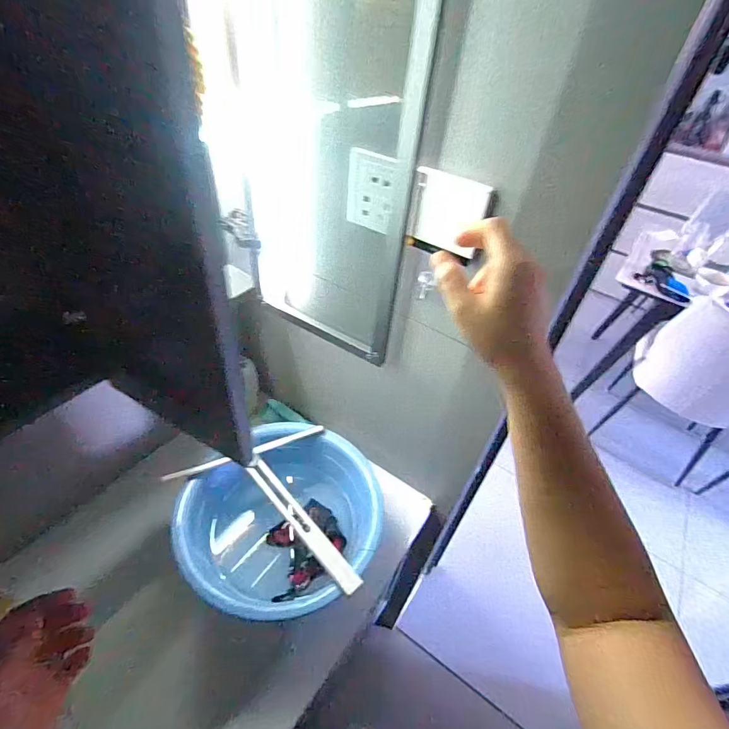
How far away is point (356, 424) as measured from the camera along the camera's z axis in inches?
32.85

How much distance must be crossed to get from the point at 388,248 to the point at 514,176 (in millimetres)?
157

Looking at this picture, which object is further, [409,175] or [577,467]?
[409,175]

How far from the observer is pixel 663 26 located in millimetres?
296

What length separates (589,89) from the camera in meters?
0.336

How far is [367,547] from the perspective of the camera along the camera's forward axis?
62.7cm

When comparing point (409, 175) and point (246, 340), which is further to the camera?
point (246, 340)

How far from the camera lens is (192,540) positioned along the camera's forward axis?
632 millimetres

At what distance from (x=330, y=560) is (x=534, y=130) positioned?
58.5 centimetres

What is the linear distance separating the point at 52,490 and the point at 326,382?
0.521 m

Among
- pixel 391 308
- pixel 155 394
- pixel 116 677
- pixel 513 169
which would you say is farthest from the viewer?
pixel 116 677

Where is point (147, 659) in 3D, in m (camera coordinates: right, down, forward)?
(-0.375, 0.512, 0.701)

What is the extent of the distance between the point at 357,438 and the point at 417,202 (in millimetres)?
519

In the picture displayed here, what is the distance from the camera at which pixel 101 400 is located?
757mm

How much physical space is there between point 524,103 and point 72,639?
2.022ft

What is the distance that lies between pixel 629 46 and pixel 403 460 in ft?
2.190

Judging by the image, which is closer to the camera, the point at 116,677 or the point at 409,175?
the point at 409,175

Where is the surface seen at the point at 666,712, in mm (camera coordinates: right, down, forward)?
(184, 212, 247)

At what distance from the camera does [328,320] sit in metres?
0.641

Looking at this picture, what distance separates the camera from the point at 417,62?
0.359m

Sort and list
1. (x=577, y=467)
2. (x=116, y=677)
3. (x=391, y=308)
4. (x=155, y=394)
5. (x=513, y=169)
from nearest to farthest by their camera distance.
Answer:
(x=577, y=467) → (x=513, y=169) → (x=391, y=308) → (x=155, y=394) → (x=116, y=677)

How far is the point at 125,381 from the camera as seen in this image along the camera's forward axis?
1.875 feet

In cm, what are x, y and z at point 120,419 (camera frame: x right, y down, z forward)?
(-46.9, 10.5, 77.6)
